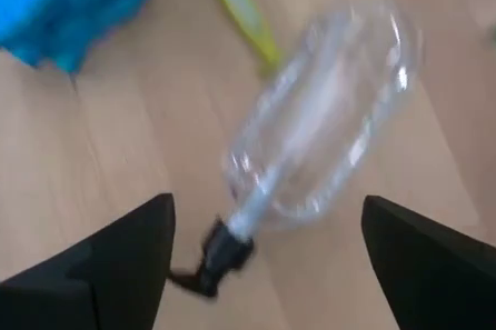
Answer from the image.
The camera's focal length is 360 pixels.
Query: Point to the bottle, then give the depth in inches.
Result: x=317, y=126, 7.9 inches
